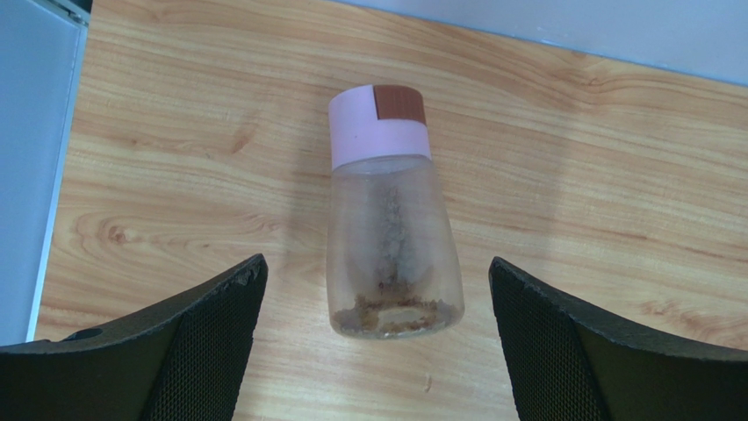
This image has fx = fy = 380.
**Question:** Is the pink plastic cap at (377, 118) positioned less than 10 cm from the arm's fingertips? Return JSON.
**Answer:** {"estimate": true}

